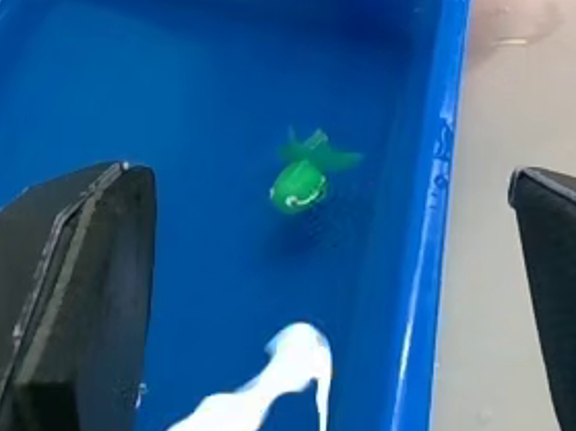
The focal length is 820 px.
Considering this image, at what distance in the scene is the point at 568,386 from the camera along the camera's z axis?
8.5 centimetres

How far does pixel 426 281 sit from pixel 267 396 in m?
0.067

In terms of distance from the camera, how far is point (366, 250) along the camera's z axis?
0.274 m

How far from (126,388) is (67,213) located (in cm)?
1.8

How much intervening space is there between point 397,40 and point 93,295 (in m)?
0.300

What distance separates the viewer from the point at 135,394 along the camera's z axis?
8.4cm

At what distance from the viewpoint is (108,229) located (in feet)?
0.247

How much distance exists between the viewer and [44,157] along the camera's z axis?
0.293 metres

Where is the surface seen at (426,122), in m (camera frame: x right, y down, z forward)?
(0.040, -0.027, 0.234)

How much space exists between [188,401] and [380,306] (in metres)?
0.063

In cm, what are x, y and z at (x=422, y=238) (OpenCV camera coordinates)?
(3.4, 0.5, 20.6)

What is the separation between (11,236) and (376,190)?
231 millimetres

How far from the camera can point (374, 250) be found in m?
0.252

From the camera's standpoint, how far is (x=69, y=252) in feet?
0.230

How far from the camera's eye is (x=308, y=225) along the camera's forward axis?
0.280m

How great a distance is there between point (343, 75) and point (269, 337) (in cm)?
13.6

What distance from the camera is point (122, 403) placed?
3.05 inches

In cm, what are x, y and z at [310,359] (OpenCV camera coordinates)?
(0.7, 4.3, 24.8)
